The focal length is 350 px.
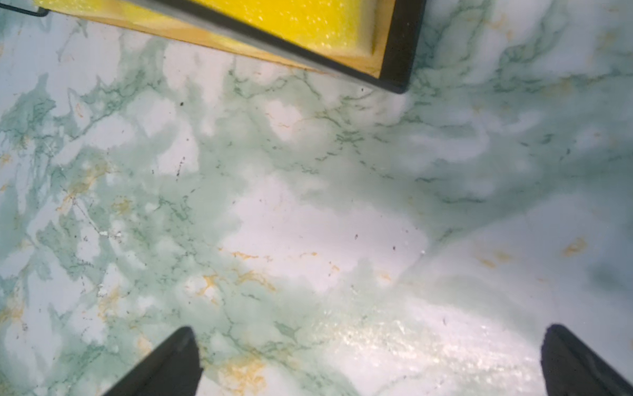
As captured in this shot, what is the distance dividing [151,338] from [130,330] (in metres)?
0.02

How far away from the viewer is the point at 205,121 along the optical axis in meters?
0.20

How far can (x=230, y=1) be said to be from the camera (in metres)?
0.14

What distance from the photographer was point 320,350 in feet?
0.57

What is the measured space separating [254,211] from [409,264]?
0.278 ft

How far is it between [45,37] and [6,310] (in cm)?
22.1

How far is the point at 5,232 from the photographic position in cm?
35.9

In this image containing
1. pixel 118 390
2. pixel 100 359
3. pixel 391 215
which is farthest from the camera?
pixel 100 359

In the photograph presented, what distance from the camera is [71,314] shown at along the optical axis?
0.989 feet

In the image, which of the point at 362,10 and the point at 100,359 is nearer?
the point at 362,10

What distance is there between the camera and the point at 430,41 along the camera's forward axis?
0.420ft

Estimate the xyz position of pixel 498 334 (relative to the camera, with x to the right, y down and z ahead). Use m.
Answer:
(0.067, 0.046, 0.127)

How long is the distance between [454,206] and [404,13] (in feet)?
0.23

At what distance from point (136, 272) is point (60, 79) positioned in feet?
0.52

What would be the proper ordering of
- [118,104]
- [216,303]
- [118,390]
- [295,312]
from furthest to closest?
[118,104], [216,303], [295,312], [118,390]

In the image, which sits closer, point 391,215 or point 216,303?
point 391,215

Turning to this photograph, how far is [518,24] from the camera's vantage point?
0.11m

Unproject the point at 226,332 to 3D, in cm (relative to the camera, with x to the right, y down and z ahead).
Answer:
(-4.5, 6.5, 20.9)

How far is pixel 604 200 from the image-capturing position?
103mm

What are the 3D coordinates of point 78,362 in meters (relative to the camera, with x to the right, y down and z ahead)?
(-0.165, 0.105, 0.299)

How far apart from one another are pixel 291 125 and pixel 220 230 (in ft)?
0.23

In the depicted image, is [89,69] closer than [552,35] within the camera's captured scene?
No

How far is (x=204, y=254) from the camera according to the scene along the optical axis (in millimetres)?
214
